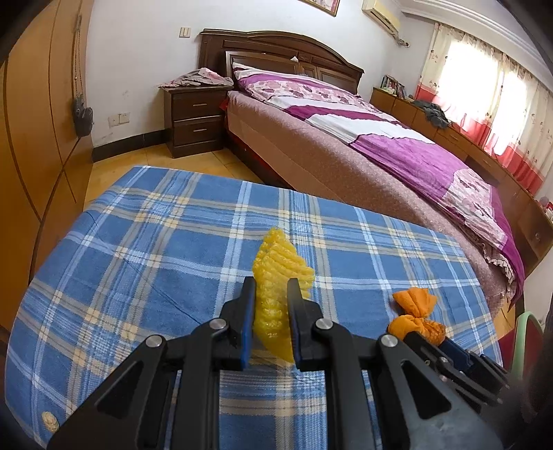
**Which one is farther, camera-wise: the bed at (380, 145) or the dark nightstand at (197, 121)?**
dark nightstand

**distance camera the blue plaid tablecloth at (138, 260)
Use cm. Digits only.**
15.8

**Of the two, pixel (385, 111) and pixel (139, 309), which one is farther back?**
pixel (385, 111)

